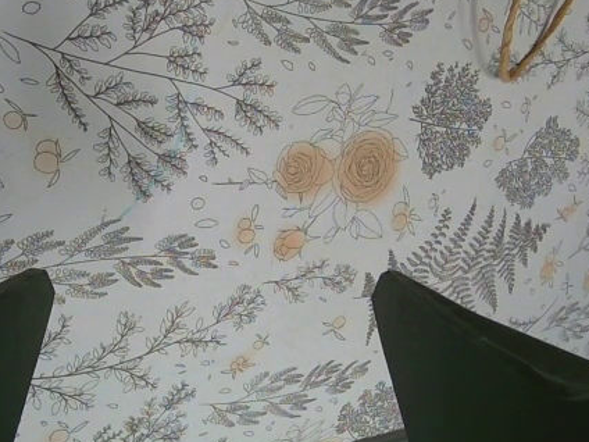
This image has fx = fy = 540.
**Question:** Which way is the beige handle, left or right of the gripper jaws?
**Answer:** Right

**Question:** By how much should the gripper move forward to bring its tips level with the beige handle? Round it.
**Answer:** Around 17 cm

